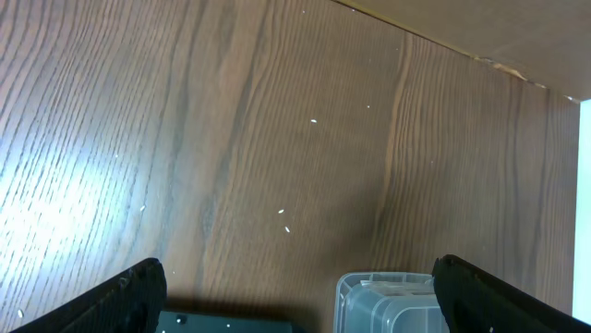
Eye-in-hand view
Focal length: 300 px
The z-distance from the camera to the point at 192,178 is 0.312 metres.
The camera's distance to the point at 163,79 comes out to 0.314 metres.
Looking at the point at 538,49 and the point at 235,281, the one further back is the point at 538,49.
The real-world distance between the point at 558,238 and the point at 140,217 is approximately 0.579 metres.
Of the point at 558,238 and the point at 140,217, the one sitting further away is the point at 558,238.
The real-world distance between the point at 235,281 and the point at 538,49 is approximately 0.487 metres.
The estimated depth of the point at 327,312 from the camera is 0.338 metres.
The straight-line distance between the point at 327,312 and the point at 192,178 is 0.211 metres.
